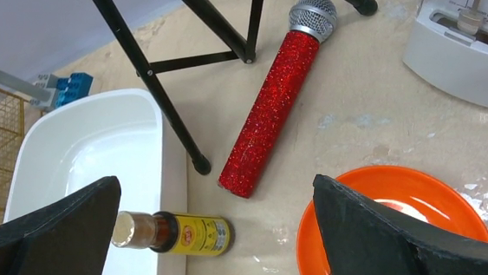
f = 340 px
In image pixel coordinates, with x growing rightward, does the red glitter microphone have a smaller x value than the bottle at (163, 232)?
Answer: no
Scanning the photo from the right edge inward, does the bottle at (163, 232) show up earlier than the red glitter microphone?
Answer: no
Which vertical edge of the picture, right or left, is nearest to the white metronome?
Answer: right
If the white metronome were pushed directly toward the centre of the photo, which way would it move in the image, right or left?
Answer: left
